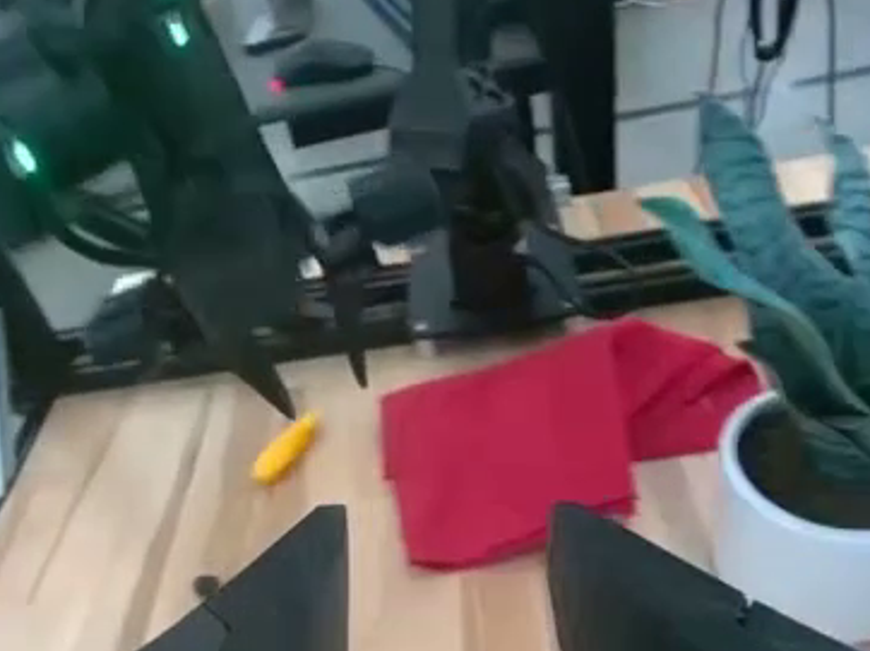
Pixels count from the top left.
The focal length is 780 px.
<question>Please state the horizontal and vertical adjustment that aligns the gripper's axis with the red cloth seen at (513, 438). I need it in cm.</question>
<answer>7.0 right; 12.9 down</answer>
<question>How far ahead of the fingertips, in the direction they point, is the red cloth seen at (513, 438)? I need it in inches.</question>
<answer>12.9</answer>
